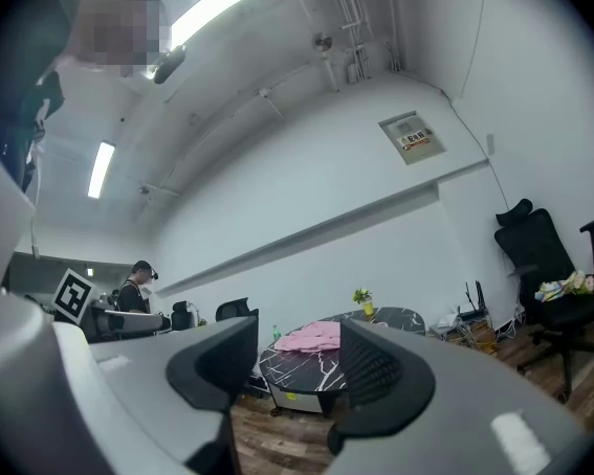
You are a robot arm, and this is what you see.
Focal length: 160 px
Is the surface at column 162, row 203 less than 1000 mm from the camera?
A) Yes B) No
B)

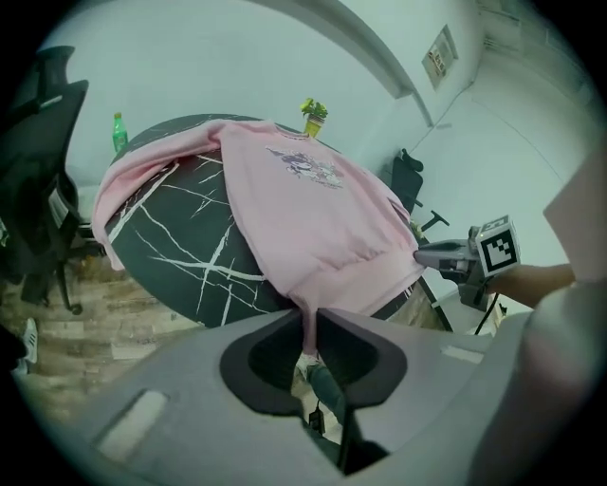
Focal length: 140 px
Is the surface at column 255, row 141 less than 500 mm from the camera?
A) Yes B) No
A)

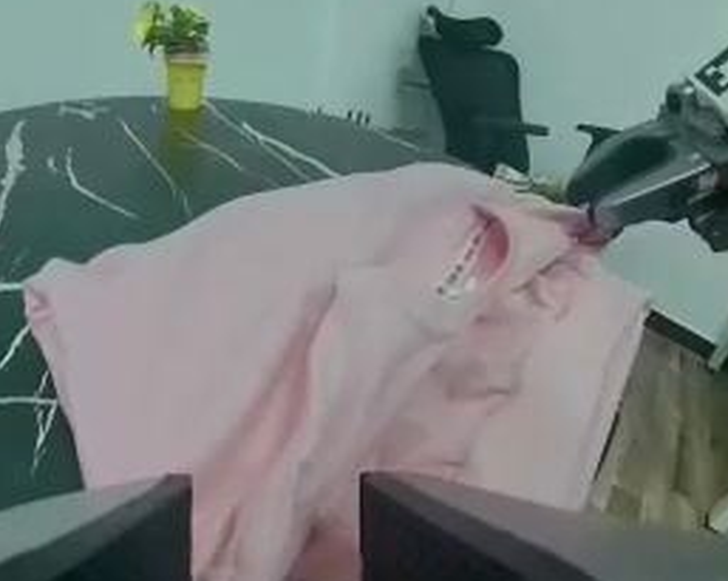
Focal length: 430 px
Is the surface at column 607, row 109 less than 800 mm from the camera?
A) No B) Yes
A)

